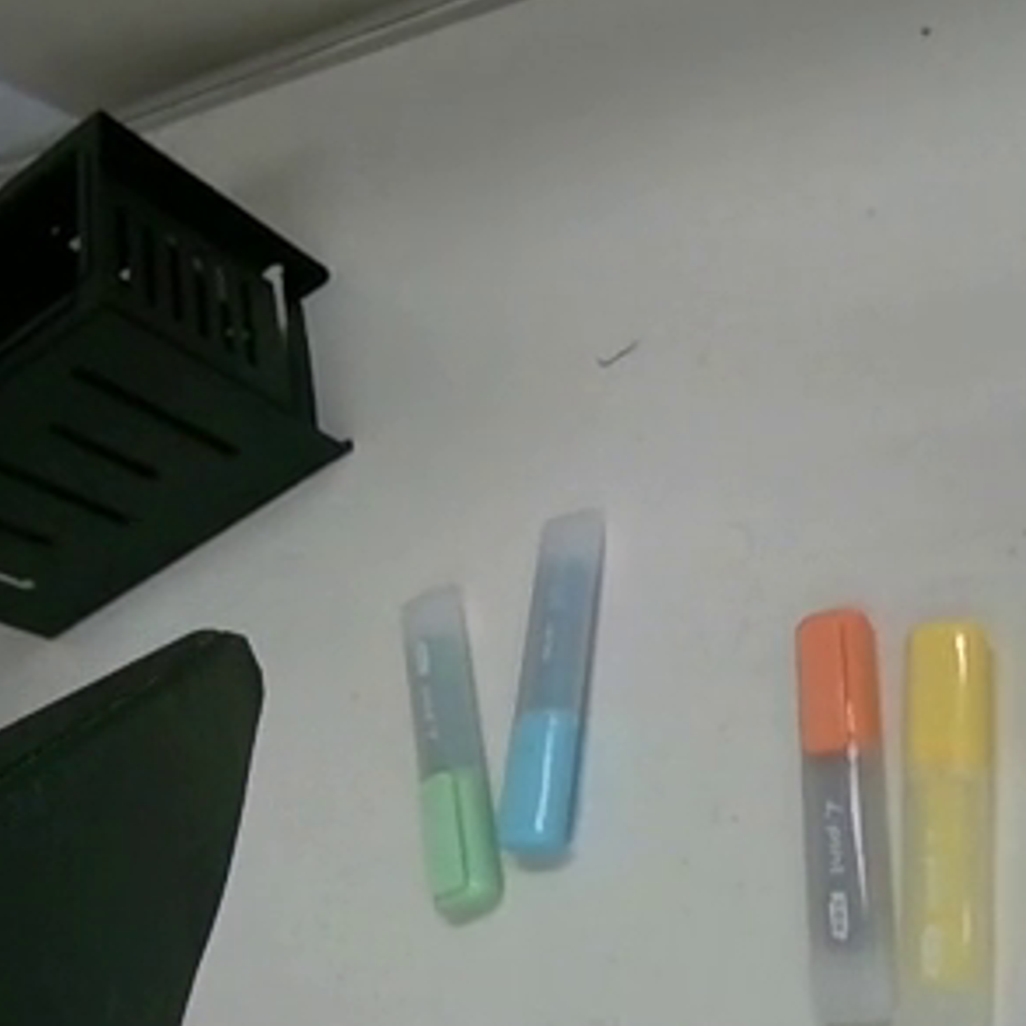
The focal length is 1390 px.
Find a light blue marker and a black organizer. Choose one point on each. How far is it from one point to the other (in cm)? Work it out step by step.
Light blue marker: pixel (562, 618), depth ≈ 47.5 cm
Black organizer: pixel (85, 390), depth ≈ 51.2 cm
Offset in the image plane ≈ 19.8 cm
Depth offset = 51.2 − 47.5 = 3.7 cm
Distance = √(offset in the image plane² + depth offset²) = √(19.8² + 3.7²) = 20.1 cm
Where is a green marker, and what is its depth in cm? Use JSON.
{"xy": [446, 705], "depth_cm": 48.6}
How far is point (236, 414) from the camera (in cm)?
54.3
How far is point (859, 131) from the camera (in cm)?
50.6
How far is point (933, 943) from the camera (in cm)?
36.6
